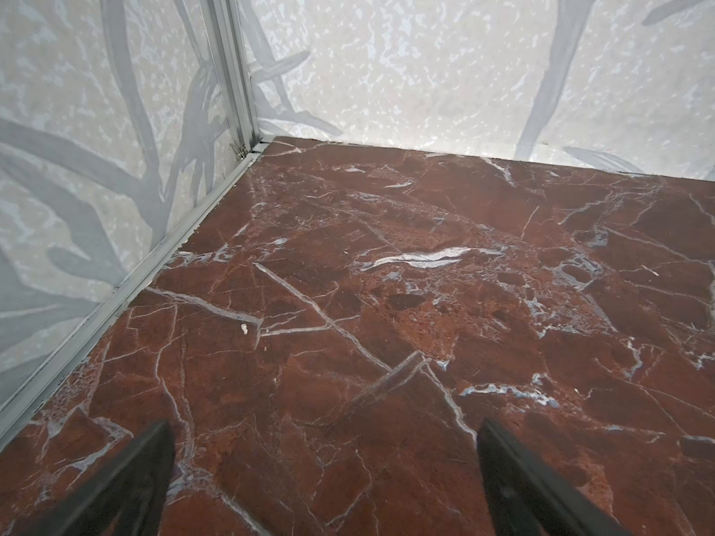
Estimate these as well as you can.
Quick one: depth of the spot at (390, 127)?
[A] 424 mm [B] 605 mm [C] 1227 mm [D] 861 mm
[A]
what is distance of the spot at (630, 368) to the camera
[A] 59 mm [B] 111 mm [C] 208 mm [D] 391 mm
[C]
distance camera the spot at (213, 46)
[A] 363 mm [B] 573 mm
[A]
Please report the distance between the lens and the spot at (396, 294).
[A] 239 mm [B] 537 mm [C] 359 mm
[A]
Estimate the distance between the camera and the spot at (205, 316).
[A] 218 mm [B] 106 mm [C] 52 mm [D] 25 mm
[A]
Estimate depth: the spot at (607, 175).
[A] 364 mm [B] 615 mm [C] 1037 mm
[A]
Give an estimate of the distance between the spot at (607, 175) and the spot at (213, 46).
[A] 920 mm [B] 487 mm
[B]
